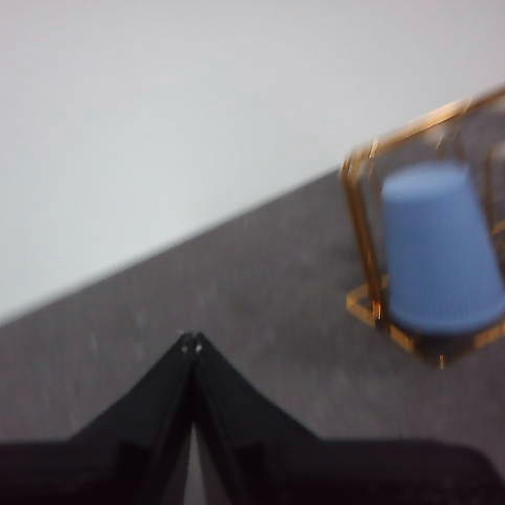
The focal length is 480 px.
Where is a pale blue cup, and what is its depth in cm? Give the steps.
Position in the image: (447, 286)
Edges: (439, 163), (450, 335)
Apparent size = √((450 - 439)² + (335 - 163)²) = 172 px
Actual size ≈ 13.0 cm
Distance = focal length × actual size / apparent size = 480 × 13.0 / 172 = 36.3 cm
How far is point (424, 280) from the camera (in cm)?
35.0
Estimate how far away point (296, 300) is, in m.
0.541
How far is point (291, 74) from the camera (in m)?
0.784
